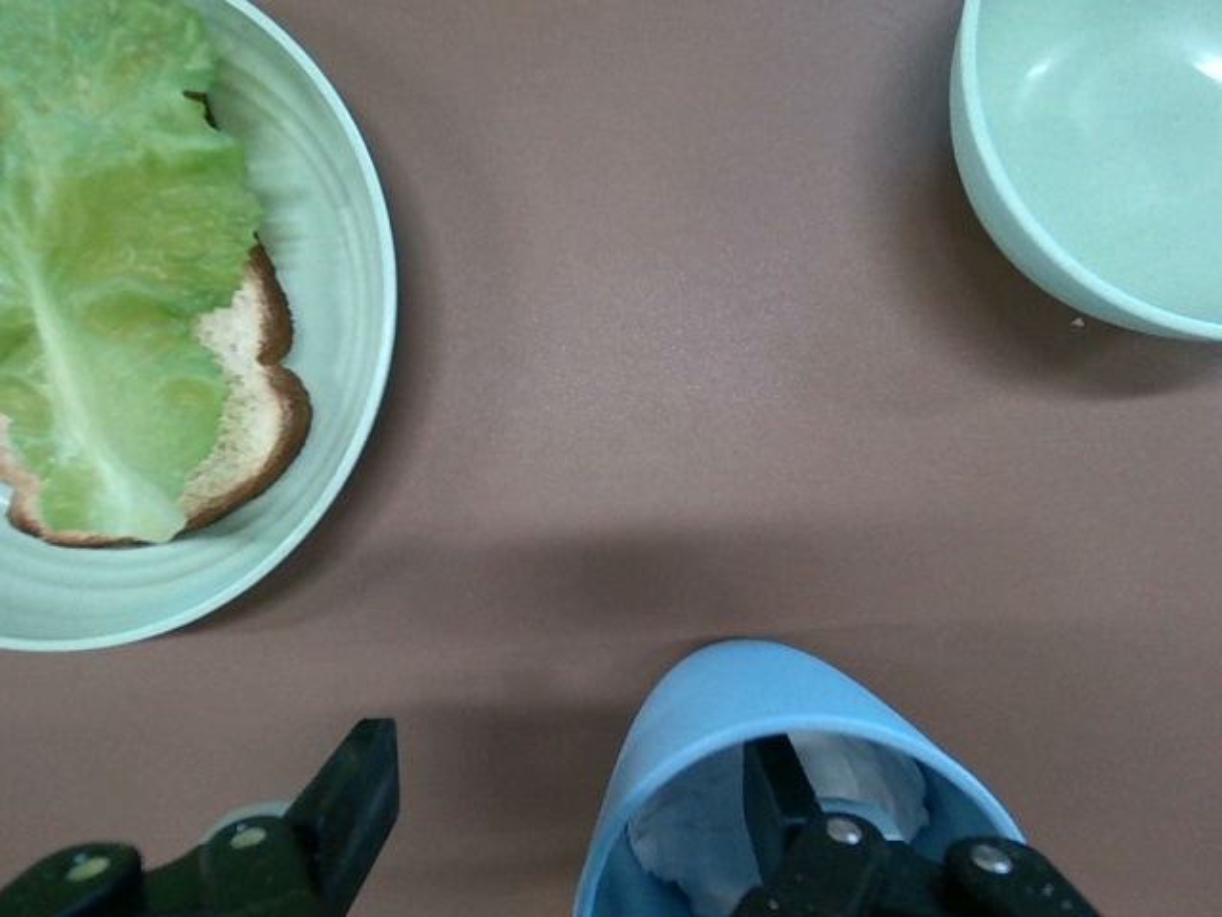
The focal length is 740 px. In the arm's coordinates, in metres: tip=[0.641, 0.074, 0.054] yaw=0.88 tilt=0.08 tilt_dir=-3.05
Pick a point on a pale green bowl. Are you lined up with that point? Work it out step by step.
Pale green bowl: at (1083, 100)
Going straight down, the gripper lands at: (595, 665)
Error right in the image ≈ 0.140 m
Error up in the image ≈ 0.160 m
Image right, in the arm's axes = (cos(yaw), sin(yaw)) = (cos(0.88), sin(0.88)) = (0.637, 0.771)
Image up, in the arm's axes = (-sin(yaw), cos(yaw)) = (-0.771, 0.637)
Move = error right × image right + error up × image up = 0.140 × (0.637, 0.771) + 0.160 × (-0.771, 0.637) = (-0.034, 0.210) m
Target = tip + move = (0.641, 0.074) + (-0.034, 0.210) = (0.607, 0.284) m
Length of the move = √((-0.034)² + 0.210²) = 0.213 m
Lined up (within 0.02 m)? 0.213 ≥ 0.02, so no
